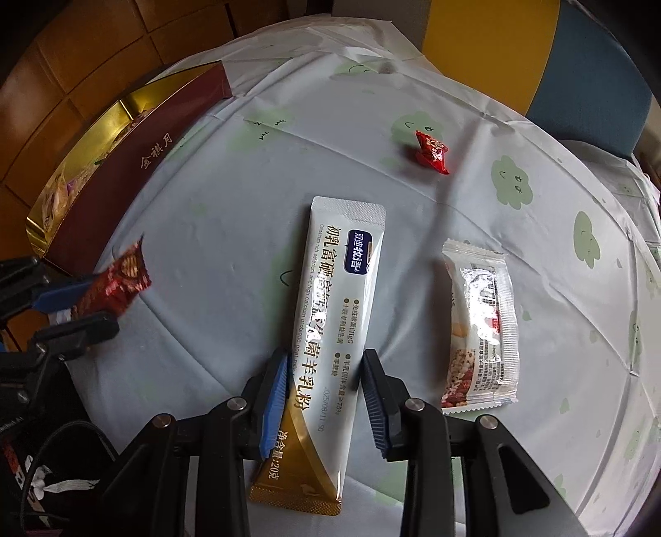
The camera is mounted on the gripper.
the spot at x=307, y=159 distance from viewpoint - 17 centimetres.
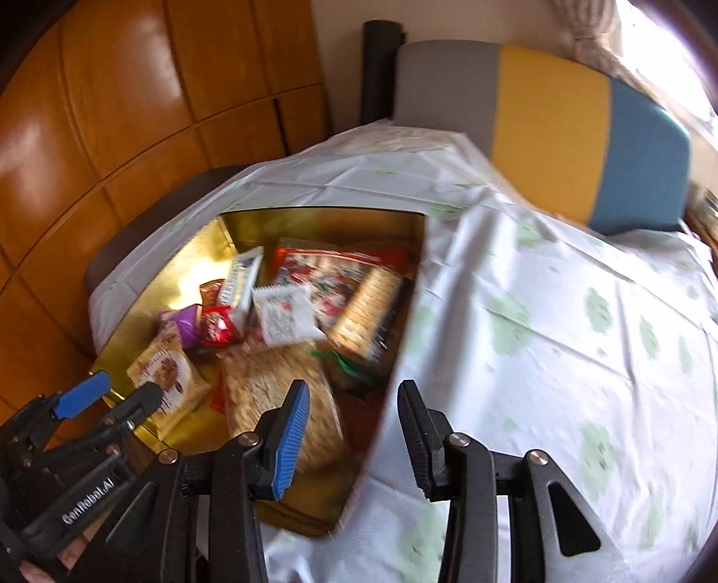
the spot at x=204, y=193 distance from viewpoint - 56 centimetres.
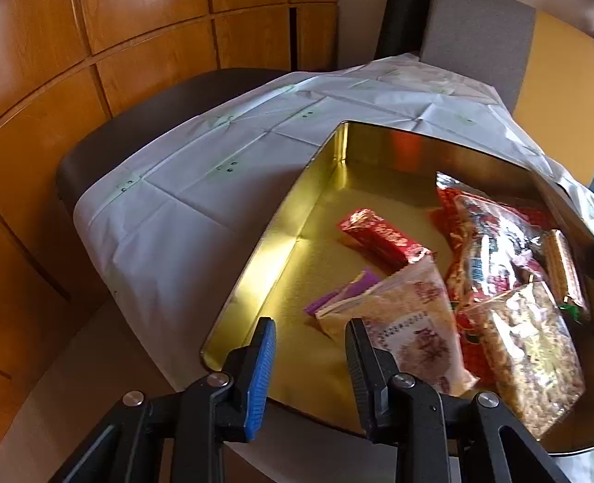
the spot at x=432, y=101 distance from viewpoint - 44 centimetres.
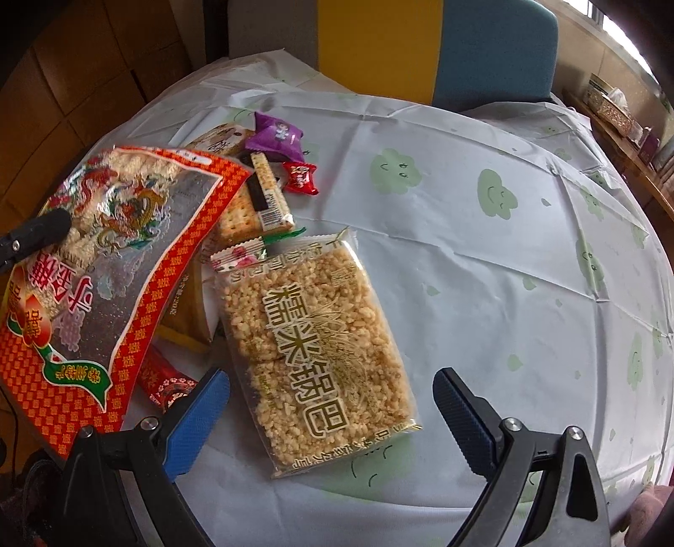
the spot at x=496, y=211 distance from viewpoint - 18 centimetres.
